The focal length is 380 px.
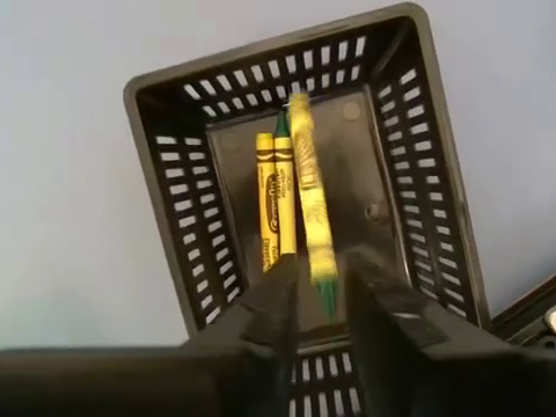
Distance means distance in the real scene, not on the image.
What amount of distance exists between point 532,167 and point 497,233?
3.6 cm

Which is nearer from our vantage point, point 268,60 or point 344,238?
point 268,60

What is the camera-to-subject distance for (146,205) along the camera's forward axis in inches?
7.95

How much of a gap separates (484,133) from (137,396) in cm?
19.1

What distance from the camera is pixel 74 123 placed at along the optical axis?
0.658ft

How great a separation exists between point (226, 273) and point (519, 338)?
0.141 meters

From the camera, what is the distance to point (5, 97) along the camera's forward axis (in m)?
0.203

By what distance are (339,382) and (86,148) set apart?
177 millimetres

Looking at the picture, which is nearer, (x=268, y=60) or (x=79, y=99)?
(x=268, y=60)

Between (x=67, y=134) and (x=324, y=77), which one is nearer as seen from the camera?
(x=324, y=77)

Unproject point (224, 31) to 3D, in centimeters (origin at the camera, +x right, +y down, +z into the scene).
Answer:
(-2.6, -8.7, 18.7)

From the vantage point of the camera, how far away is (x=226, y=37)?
0.615 feet

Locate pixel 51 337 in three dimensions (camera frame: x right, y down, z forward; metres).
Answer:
(-0.128, 0.073, 0.217)

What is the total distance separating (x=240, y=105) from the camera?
0.187 m

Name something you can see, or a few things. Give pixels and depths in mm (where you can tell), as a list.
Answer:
- yellow crayon (309, 197)
- black tray (168, 209): 145 mm

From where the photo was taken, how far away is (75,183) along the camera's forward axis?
20.5 cm

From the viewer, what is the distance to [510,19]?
0.172m

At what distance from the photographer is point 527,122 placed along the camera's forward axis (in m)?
0.177
